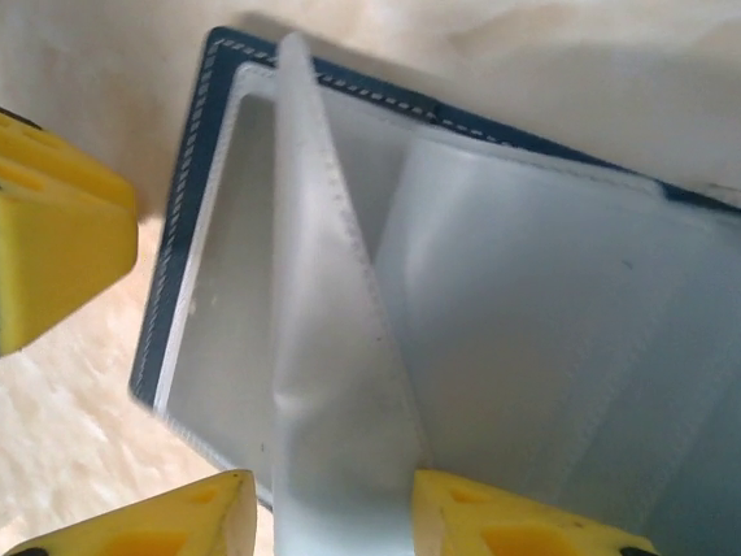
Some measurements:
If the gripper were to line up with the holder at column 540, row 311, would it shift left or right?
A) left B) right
B)
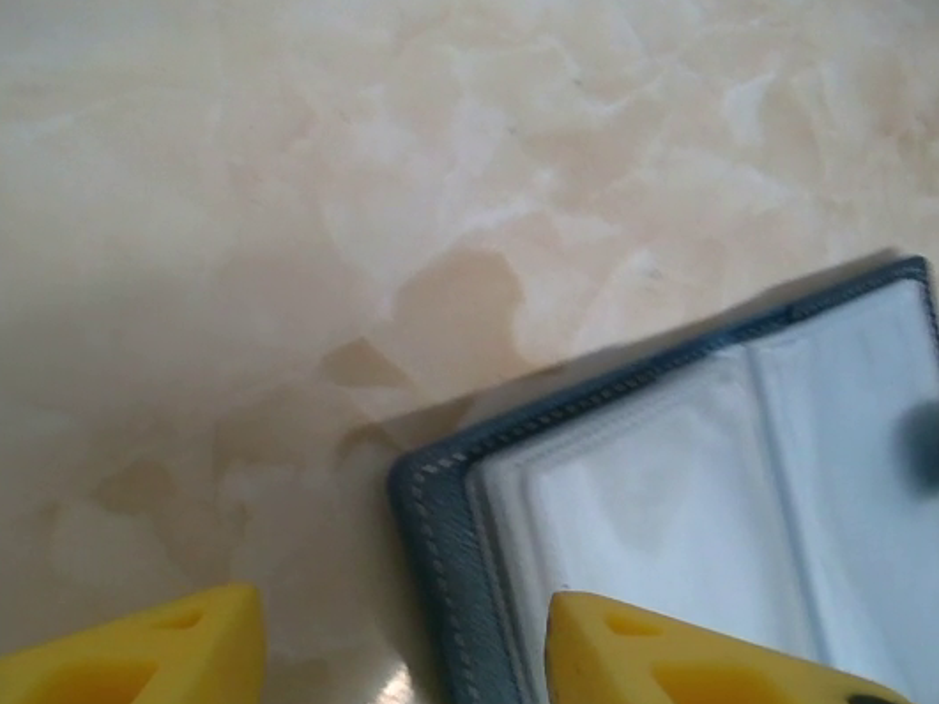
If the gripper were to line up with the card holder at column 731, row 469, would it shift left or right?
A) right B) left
A)
